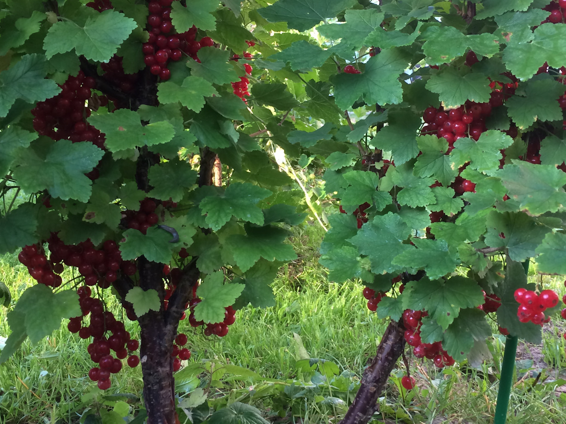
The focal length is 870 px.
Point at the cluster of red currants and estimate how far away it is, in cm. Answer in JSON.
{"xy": [77, 259], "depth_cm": 67.8}
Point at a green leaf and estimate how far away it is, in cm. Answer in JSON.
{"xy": [308, 1], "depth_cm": 69.6}
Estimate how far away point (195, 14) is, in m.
0.656
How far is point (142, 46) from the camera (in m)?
0.684
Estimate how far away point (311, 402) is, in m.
0.979
